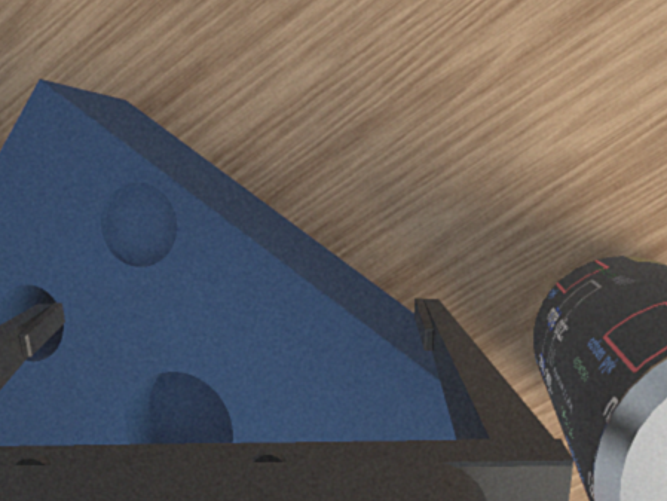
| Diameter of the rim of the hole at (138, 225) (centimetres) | 3 |
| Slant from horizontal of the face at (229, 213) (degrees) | 89 |
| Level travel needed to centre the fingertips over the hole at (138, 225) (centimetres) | 6 |
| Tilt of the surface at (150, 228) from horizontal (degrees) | 0 |
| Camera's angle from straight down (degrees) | 15 |
